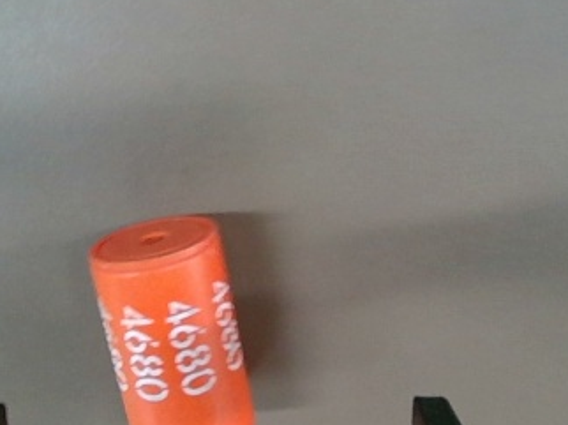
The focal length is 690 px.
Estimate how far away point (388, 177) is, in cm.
24.9
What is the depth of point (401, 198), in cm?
25.0
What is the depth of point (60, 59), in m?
0.253
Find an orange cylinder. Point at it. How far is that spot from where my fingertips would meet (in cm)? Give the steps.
Where the fingertips would meet: pixel (214, 416), depth ≈ 16.4 cm
Orange cylinder: pixel (175, 342), depth ≈ 22.3 cm
Ahead = object depth − fingertip depth = 22.3 − 16.4 = 5.9 cm
Right of the fingertips ≈ -1.7 cm
Down from the fingertips ≈ -0.2 cm
Distance = √(ahead² + right² + down²) = √(5.9² + (-1.7)² + (-0.2)²) = 6.1 cm
